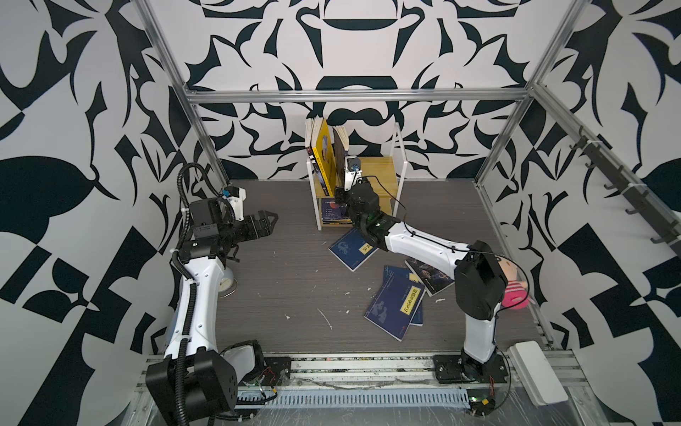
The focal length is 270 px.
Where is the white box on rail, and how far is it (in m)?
(531, 366), 0.721 m
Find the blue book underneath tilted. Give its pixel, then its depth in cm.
(405, 274), 93.7 cm
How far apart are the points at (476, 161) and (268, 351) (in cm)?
111.8
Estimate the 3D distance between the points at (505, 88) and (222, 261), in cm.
106.1
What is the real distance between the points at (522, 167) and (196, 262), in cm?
110.5
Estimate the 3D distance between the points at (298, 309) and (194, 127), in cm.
78.1
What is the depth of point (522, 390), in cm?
72.6
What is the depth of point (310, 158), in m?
0.781
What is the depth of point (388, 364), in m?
0.772
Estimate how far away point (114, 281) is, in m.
0.663
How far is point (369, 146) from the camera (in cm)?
115.8
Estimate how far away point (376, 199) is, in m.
0.628
